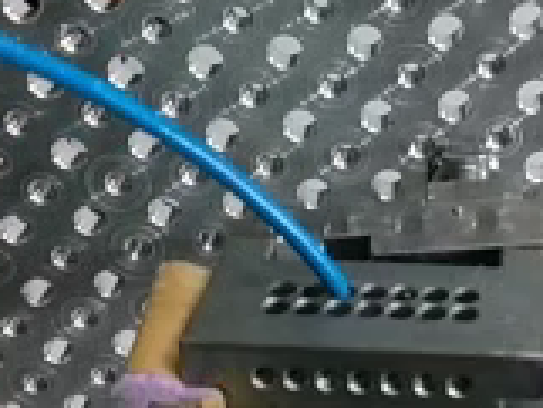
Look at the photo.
Question: Please estimate how far the spot at pixel <89, 274> lies from the spot at pixel <332, 177>. (Unit: cm) Leave out the unit.
Answer: 7.3

Question: Tell me the distance from the viewpoint to the spot at pixel <55, 187>. (Unit: cm) Leave out the unit.
Answer: 27.6

Question: Would you say the spot at pixel <116, 230> sits under 51 cm away from the camera? Yes or no?
Answer: Yes.

Question: What distance is the spot at pixel <89, 274> from the camera at (cm)? Leave out the unit.
Answer: 28.8

Question: Is the spot at pixel <173, 69> at less than 12 cm from the camera? Yes or no?
Answer: No.

Question: Along the viewing direction, how far away is the spot at pixel <332, 177> (cm)? Leave out the unit.
Answer: 26.6

Question: What is the depth value of the spot at pixel <160, 183> (cm)? Leave out the unit.
Answer: 27.3

